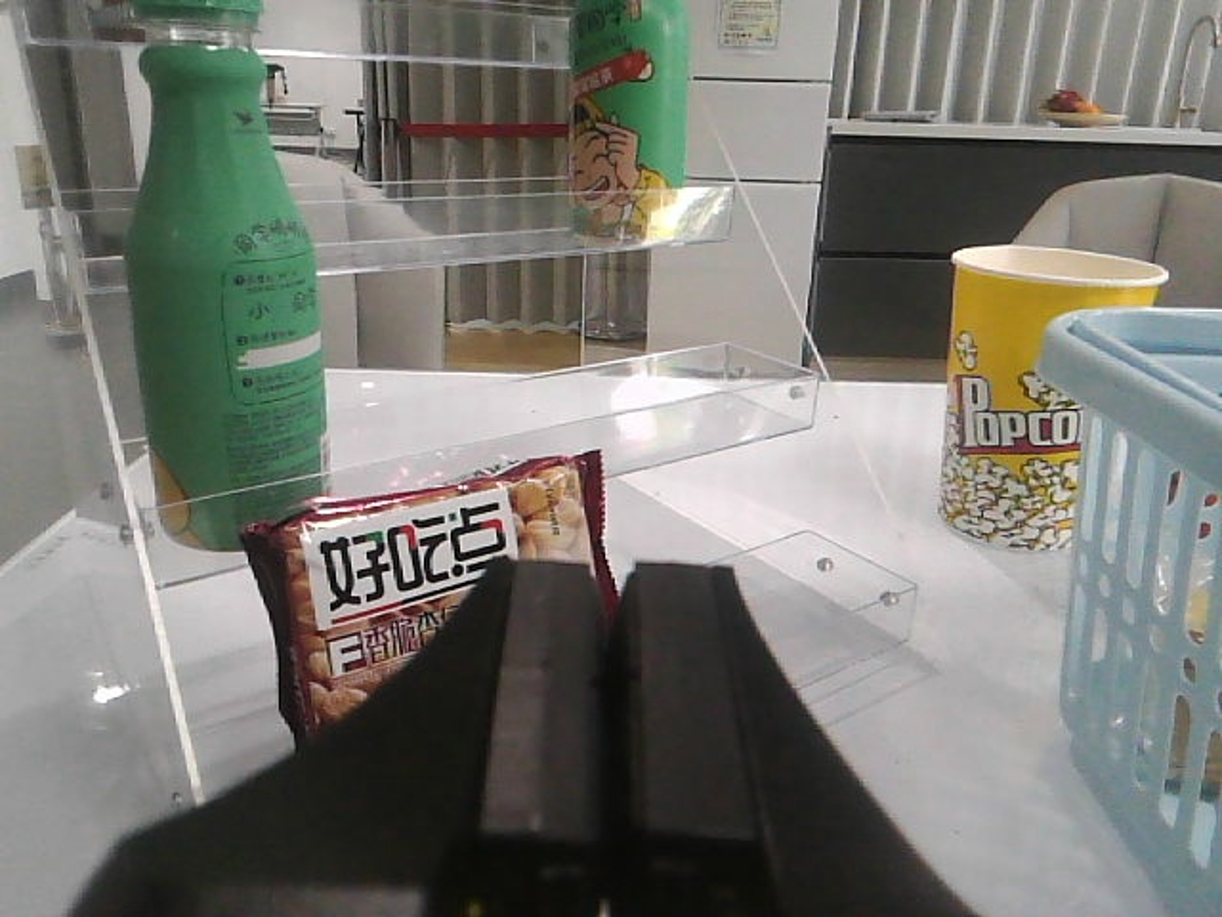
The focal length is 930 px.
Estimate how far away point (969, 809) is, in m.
0.38
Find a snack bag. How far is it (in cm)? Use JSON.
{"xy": [428, 574], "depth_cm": 34.0}
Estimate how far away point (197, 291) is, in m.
0.32
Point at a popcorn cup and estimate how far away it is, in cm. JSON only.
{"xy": [1033, 409], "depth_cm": 55.5}
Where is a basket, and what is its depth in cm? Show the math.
Position in the image: (1146, 574)
Opposite edges: (1129, 308), (1129, 845)
Span in pixels = 845 - 308 = 537 px
Real span ~ 21.2 cm
Distance from the camera = focal length * real span / span in pixels = 930 * 21.2 / 537 = 36.7 cm
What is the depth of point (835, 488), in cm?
68.1
